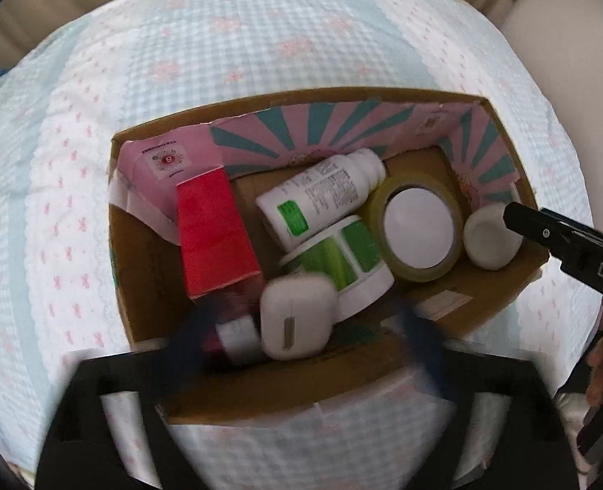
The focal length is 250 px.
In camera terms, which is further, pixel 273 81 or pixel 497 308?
pixel 273 81

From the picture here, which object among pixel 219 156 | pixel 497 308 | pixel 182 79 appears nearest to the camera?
pixel 497 308

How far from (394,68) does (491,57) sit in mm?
359

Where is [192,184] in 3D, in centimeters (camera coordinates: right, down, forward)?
(-8.3, -4.5, 17.7)

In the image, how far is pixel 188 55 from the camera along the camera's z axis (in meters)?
0.226

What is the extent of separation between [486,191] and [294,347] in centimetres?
23.1

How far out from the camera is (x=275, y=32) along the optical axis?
0.242 meters

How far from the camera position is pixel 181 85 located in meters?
0.222

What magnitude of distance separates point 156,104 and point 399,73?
29.7 centimetres

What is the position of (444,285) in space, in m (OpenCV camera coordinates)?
(0.125, 0.037, 0.196)

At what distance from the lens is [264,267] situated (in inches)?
8.23

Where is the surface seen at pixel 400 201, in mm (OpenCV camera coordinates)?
(85, -37, 204)

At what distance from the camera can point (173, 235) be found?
0.609ft

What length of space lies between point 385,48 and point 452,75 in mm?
119

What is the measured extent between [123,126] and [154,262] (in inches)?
7.20

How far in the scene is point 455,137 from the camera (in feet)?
0.734

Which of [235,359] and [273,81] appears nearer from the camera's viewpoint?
[235,359]

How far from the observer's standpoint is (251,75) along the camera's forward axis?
0.231 meters

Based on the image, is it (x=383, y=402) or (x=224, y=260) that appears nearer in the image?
(x=224, y=260)

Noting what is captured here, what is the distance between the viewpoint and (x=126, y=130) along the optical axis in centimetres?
11.9

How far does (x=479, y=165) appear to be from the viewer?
0.665 feet

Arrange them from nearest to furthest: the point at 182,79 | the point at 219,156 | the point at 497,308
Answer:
the point at 497,308, the point at 219,156, the point at 182,79

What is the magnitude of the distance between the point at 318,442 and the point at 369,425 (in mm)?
54
